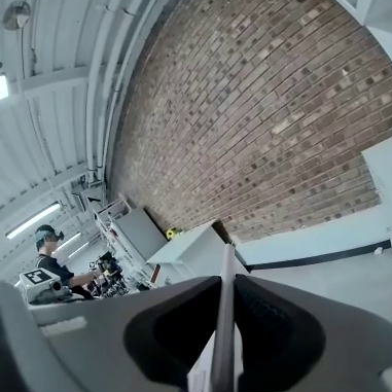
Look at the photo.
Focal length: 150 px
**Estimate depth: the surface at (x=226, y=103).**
~1.002 m.

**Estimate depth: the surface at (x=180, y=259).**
~1.293 m.

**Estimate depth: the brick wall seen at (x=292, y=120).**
~0.771 m.

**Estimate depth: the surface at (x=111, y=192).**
~3.856 m.

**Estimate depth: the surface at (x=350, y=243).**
~0.755 m.

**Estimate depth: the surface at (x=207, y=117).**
~1.163 m.

